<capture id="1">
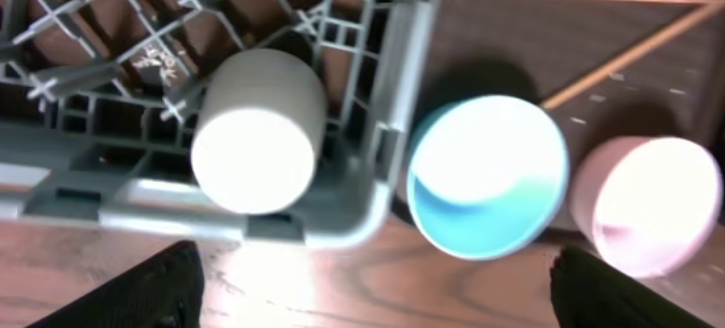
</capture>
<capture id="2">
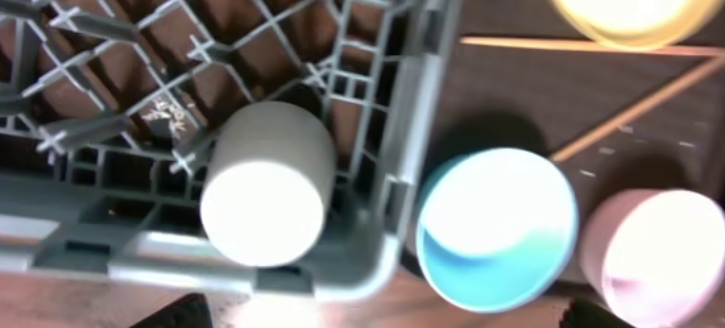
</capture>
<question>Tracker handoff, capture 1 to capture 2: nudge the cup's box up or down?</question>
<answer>down</answer>
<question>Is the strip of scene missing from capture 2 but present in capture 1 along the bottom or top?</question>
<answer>bottom</answer>
